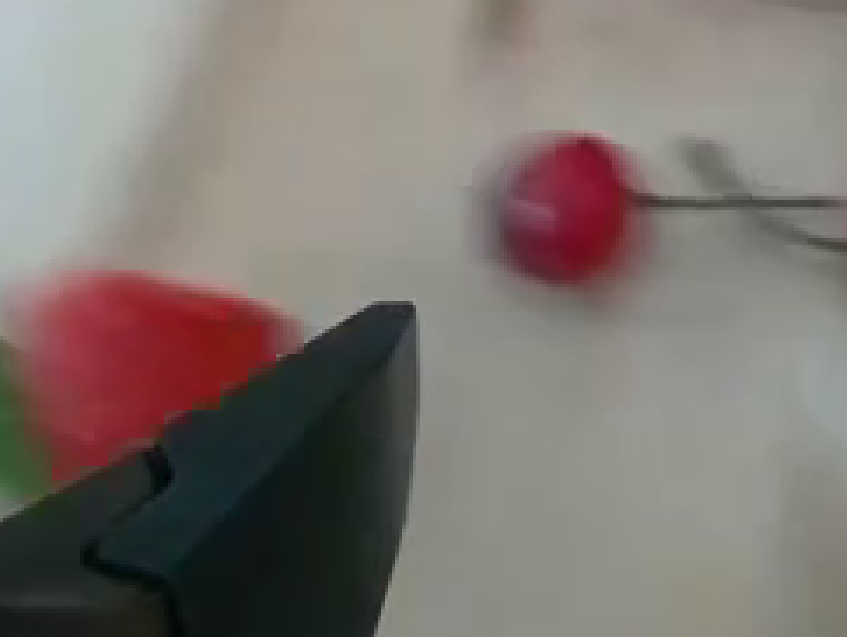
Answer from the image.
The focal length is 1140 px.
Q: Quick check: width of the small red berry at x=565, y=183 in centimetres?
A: 1.9cm
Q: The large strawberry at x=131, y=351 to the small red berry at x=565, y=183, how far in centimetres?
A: 5.9cm
